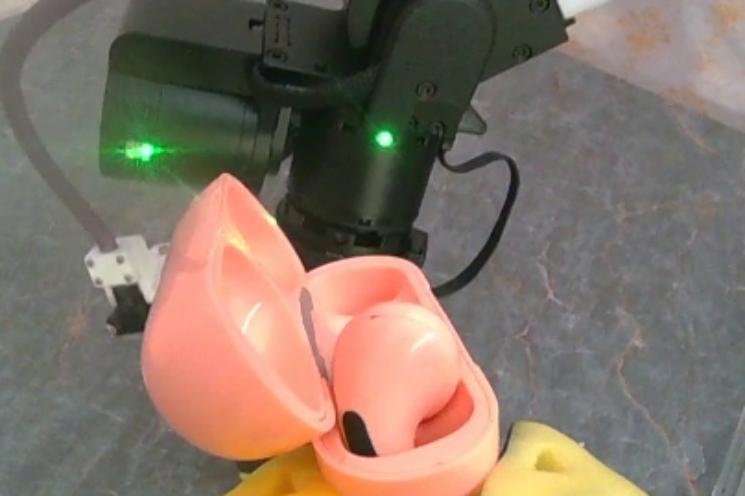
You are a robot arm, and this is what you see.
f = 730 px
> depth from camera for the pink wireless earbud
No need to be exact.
3 inches.
